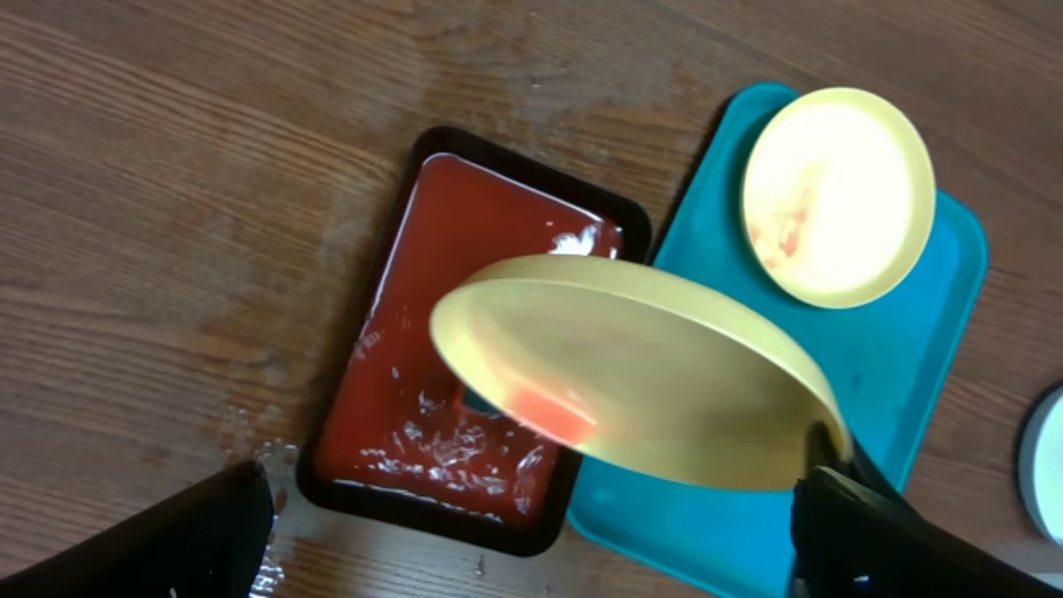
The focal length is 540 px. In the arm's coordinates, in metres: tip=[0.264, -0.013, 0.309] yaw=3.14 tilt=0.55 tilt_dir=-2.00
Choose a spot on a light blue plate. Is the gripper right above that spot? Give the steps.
Light blue plate: at (706, 534)
Going straight down, the gripper lands at: (427, 363)
Gap right in the picture ≈ 0.231 m
Gap up in the picture ≈ -0.147 m
Picture right, in the arm's axes = (cos(yaw), sin(yaw)) = (cos(3.14), sin(3.14)) = (-1.000, 0.002)
Picture up, in the arm's axes = (-sin(yaw), cos(yaw)) = (-0.002, -1.000)
Move = gap right × picture right + gap up × picture up = 0.231 × (-1.000, 0.002) + (-0.147) × (-0.002, -1.000) = (-0.231, 0.147) m
Target = tip + move = (0.264, -0.013) + (-0.231, 0.147) = (0.033, 0.134) m
Length of the move = √((-0.231)² + 0.147²) = 0.274 m
Lined up (within 0.02 m)? 0.274 ≥ 0.02, so no
